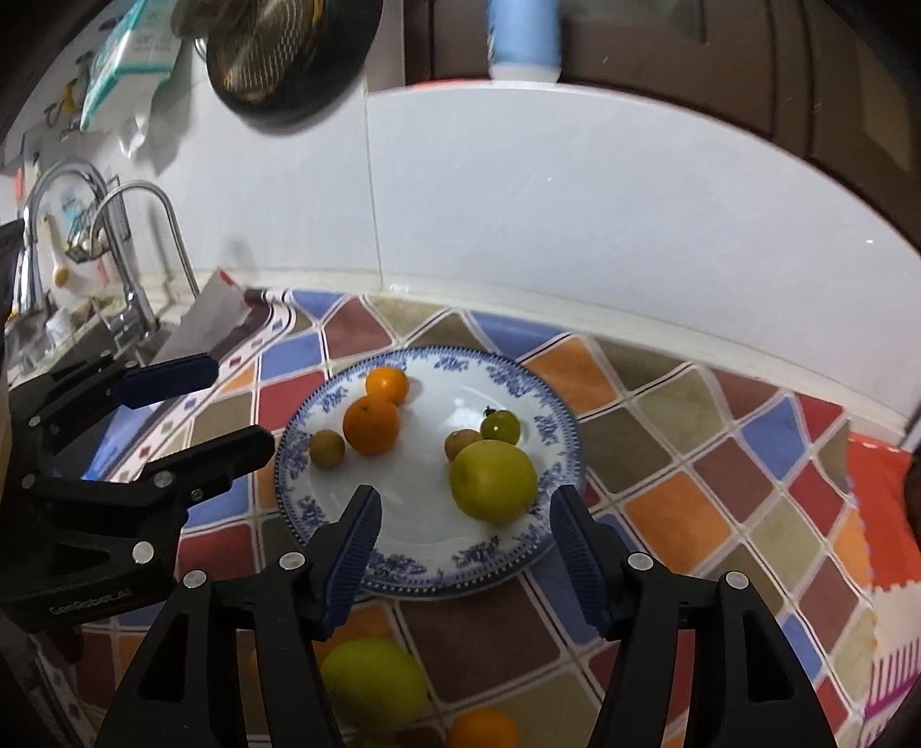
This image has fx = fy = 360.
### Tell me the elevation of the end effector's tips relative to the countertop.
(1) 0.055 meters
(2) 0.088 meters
2

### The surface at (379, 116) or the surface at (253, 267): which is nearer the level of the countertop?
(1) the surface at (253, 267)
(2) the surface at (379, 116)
1

